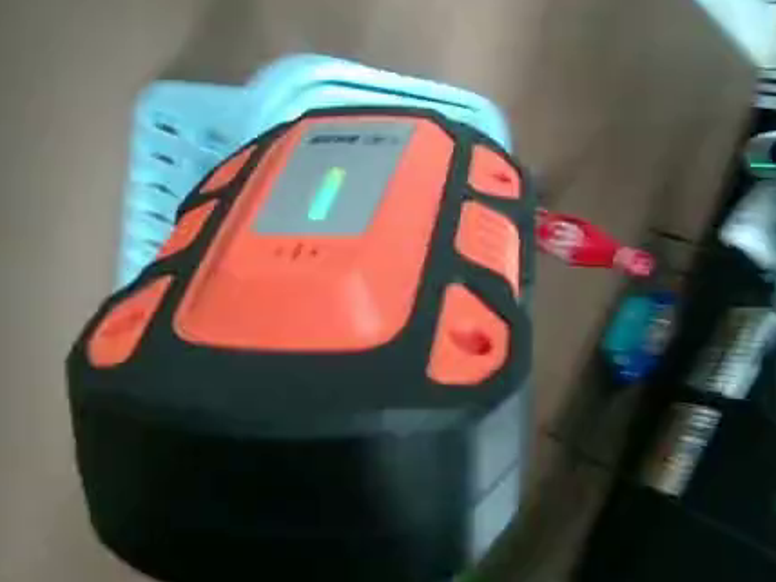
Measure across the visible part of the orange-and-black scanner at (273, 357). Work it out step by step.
True span ≈ 5.9 cm
Edges: (69, 357), (530, 357)
Span in pixels = 530 - 69 = 461 px
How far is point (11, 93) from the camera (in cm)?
42.7
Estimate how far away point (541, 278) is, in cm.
98.6
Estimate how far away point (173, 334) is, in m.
0.089
